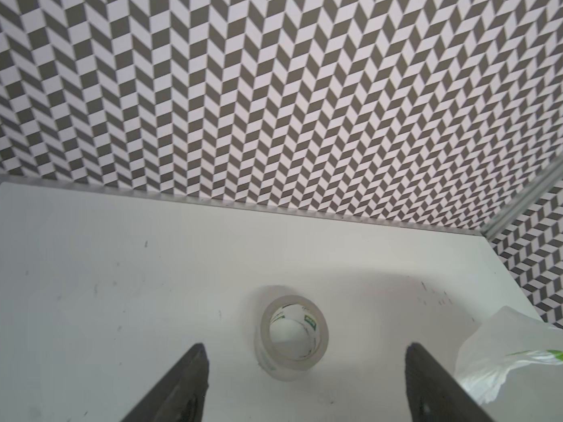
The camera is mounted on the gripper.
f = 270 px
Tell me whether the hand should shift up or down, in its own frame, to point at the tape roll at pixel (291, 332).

down

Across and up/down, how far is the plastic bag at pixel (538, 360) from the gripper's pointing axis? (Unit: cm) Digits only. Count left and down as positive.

-23.1, 15.3

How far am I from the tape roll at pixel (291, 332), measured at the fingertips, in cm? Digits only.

36.9

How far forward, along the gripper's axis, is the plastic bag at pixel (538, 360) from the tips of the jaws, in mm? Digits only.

99

